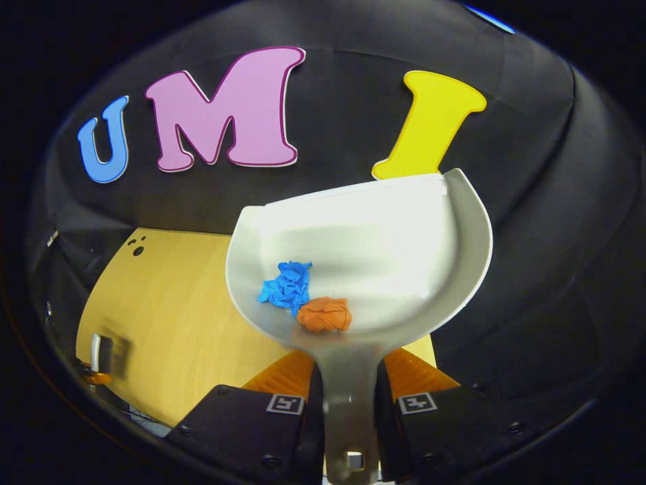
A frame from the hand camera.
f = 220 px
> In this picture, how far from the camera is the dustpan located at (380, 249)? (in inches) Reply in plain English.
The dustpan located at (380, 249) has a depth from the camera of 6.4in.
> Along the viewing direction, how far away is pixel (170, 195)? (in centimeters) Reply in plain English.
Pixel (170, 195) is at a depth of 45.8cm.
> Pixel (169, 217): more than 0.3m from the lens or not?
Yes.
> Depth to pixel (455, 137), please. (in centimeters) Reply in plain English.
The z-distance from the camera to pixel (455, 137) is 30.6cm.
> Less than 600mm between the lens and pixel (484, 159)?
Yes.
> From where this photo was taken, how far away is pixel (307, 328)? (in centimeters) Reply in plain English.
From the viewpoint of this photo, pixel (307, 328) is 14.9cm away.
